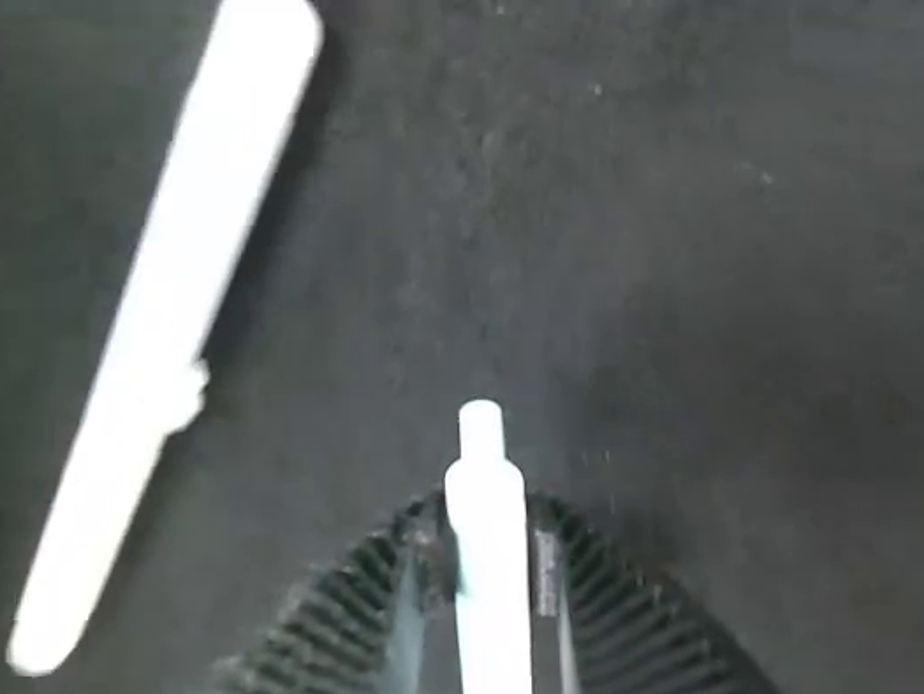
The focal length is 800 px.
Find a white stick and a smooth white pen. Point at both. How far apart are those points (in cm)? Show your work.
White stick: at (486, 501), depth: about 12.3 cm
Smooth white pen: at (263, 48), depth: about 12.0 cm
Offset across the image: about 7.6 cm
Depth offset = 12.3 - 12.0 = 0.3 cm
Total distance = sqrt(offset across the image^2 + depth offset^2) = sqrt(7.6^2 + 0.3^2) = 7.6 cm
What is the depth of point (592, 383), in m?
0.144
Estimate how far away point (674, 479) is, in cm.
15.2
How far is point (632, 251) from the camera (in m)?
0.134
